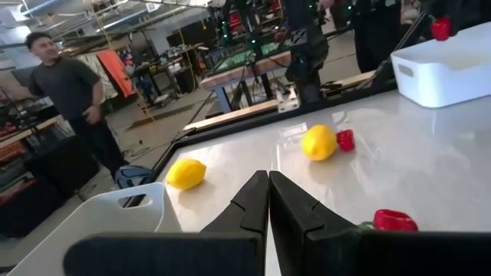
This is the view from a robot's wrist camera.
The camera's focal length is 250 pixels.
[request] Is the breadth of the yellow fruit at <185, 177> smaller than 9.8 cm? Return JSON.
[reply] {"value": true}
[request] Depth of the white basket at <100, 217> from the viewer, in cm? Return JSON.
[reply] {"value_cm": 35.6}
